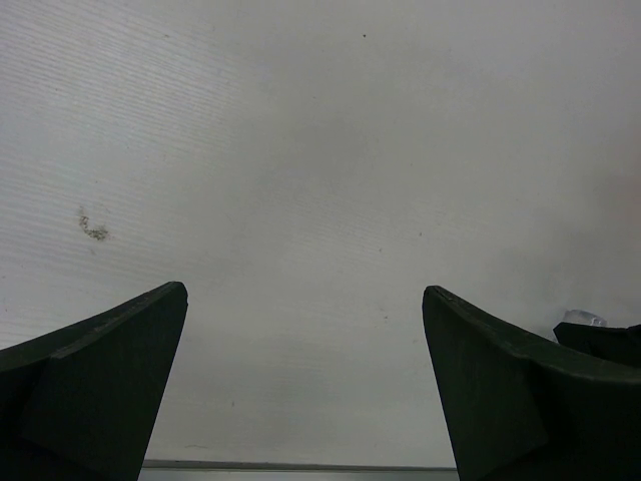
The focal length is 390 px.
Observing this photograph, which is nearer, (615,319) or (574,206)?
(574,206)

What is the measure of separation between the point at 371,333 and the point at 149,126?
0.702ft

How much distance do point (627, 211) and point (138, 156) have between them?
475 mm

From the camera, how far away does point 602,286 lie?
1.329ft

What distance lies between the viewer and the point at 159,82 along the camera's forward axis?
24.1cm

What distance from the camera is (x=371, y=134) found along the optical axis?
0.298 m

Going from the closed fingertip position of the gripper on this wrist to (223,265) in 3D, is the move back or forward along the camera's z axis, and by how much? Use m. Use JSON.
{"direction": "forward", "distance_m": 0.113}

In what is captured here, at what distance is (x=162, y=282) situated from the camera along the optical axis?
0.815ft

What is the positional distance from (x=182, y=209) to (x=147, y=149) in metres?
0.042

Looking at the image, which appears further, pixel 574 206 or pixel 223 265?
pixel 574 206

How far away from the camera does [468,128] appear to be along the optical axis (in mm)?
331

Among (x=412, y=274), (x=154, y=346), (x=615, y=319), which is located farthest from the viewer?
(x=615, y=319)

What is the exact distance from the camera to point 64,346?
8.5cm

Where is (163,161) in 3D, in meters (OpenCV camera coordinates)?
(-0.096, -0.053, 0.245)

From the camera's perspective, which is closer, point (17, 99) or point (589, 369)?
point (589, 369)

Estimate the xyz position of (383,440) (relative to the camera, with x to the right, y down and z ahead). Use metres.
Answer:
(0.054, 0.158, 0.317)

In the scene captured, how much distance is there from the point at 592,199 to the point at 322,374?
0.326 metres

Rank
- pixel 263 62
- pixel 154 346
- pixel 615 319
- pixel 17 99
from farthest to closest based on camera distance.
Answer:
1. pixel 615 319
2. pixel 263 62
3. pixel 17 99
4. pixel 154 346

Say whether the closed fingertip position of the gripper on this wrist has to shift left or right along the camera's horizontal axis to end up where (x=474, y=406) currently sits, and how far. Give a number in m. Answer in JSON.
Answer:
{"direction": "right", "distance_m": 0.047}

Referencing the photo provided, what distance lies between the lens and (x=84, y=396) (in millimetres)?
85

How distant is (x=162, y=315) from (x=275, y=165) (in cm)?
16.5

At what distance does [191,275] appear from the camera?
255 mm

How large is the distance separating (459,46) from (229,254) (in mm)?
253

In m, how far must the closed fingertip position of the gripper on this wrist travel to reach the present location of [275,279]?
0.129

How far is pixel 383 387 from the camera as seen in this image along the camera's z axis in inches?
12.34

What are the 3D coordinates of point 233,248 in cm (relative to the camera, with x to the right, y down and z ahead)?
(-5.6, 0.1, 26.4)

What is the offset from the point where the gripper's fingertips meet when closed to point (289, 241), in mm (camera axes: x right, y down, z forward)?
(-13, -21, 129)
